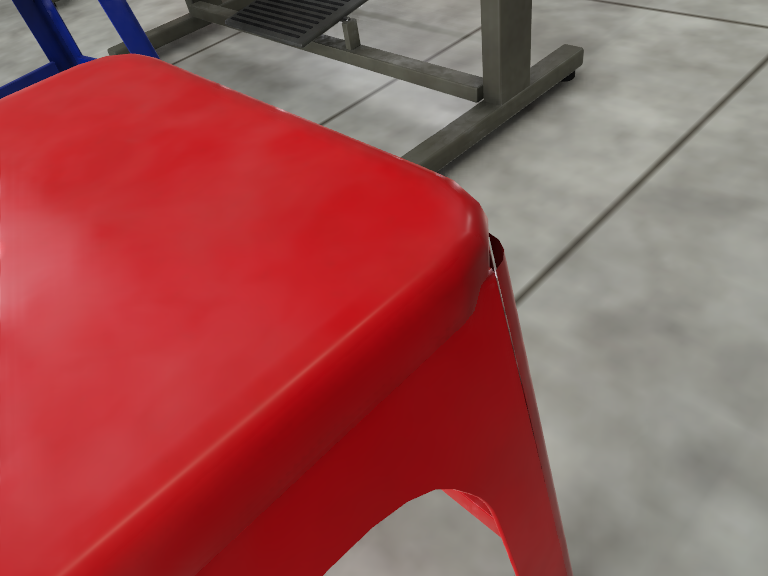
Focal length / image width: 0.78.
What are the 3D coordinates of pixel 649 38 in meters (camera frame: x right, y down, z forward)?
(0.563, -0.529, 1.275)

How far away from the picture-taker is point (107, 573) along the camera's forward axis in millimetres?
127

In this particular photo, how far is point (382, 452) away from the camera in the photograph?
18.7cm

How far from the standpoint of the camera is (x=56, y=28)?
1.190 meters

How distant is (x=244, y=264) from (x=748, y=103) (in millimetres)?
1140

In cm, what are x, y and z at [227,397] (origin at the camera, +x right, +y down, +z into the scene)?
(-3.9, 2.7, 14.9)

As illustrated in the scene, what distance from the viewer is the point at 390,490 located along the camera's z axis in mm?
198

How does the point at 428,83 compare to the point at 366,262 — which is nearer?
the point at 366,262

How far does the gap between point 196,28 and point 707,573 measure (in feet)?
5.526

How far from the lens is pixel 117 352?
6.53 inches

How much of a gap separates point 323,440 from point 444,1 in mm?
1653

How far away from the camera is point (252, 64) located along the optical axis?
1.483 meters

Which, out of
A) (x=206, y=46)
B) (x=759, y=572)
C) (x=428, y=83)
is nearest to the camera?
(x=759, y=572)

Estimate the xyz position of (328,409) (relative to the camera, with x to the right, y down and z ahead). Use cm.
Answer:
(-1.5, 3.2, 15.8)

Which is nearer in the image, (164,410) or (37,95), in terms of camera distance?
(164,410)

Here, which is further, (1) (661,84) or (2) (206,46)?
(2) (206,46)

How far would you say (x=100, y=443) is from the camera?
0.145m

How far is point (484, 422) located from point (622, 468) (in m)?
0.454

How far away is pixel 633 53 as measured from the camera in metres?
1.238

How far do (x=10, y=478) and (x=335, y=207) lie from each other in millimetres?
117

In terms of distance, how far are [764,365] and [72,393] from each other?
0.724 meters

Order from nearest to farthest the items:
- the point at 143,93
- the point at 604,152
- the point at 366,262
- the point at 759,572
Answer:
the point at 366,262
the point at 143,93
the point at 759,572
the point at 604,152

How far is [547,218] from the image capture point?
35.65 inches
